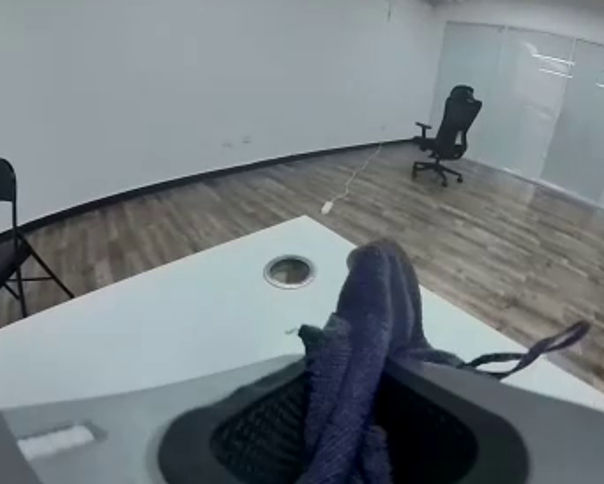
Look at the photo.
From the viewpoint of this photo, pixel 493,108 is 3163 millimeters away.
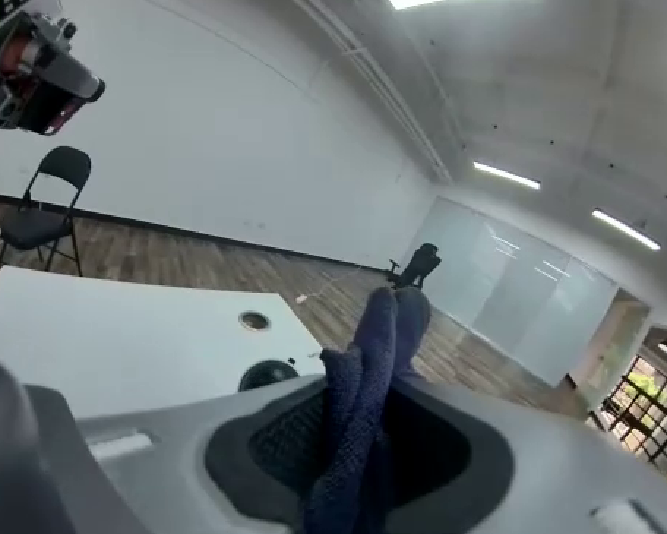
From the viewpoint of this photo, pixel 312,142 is 2699 millimeters away.
